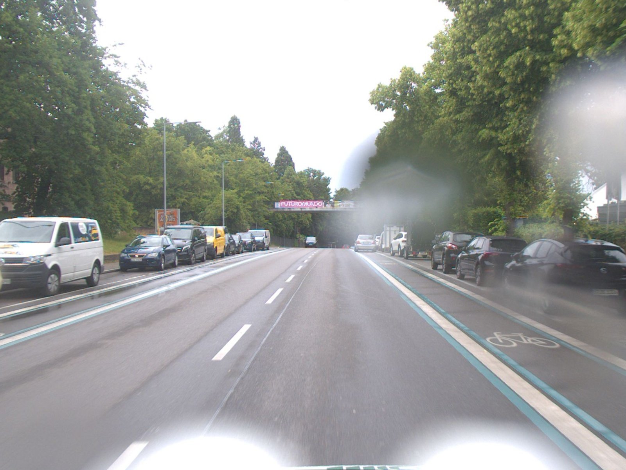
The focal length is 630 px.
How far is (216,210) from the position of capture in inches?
2961

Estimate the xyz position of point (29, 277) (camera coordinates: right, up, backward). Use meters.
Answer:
(-6.90, -0.99, -15.74)

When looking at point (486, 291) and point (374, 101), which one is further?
point (374, 101)

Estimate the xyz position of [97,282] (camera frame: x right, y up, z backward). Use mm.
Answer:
(-6514, -1363, -19487)

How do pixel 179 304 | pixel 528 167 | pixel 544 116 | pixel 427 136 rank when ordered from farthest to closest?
1. pixel 427 136
2. pixel 528 167
3. pixel 544 116
4. pixel 179 304

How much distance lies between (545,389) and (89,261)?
50.4 feet

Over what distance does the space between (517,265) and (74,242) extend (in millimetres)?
11824

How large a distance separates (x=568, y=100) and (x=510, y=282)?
25.0ft

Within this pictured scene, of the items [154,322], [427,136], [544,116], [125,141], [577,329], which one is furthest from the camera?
[125,141]

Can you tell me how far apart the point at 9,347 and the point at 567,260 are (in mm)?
9663

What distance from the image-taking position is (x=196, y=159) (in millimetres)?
80284

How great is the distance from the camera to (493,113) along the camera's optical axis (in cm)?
2687

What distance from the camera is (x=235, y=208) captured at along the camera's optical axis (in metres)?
74.6

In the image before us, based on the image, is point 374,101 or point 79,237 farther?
point 374,101

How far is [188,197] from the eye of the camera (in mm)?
80208

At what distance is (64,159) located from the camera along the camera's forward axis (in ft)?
106

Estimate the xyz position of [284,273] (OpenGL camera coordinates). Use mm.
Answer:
(-1022, -1330, -22935)

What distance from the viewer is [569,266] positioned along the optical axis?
39.2ft

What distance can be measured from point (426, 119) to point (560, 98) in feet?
50.5

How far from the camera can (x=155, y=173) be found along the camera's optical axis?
80.8 m

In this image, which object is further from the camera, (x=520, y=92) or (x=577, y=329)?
(x=520, y=92)

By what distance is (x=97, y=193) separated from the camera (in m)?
40.6

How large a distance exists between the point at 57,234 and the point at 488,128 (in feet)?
58.4
